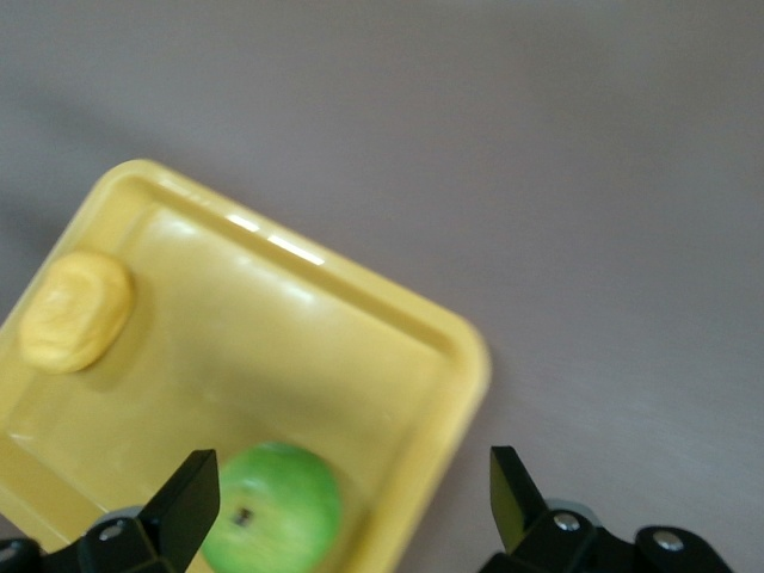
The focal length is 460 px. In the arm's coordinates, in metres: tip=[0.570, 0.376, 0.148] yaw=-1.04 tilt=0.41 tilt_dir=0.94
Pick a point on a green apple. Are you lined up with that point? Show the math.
Green apple: at (277, 524)
Where the gripper would land: (404, 434)
Offset right in the image ≈ -0.059 m
Offset up in the image ≈ -0.042 m
Image right, in the arm's axes = (cos(yaw), sin(yaw)) = (cos(-1.04), sin(-1.04)) = (0.506, -0.862)
Image up, in the arm's axes = (-sin(yaw), cos(yaw)) = (0.862, 0.506)
Move = offset right * image right + offset up * image up = -0.059 * (0.506, -0.862) + (-0.042) * (0.862, 0.506) = (-0.066, 0.030) m
New position = tip + move = (0.570, 0.376) + (-0.066, 0.030) = (0.504, 0.406) m
Length of the move = sqrt((-0.066)^2 + 0.030^2) = 0.072 m
Lined up (within 0.02 m)? 0.072 >= 0.02, so no
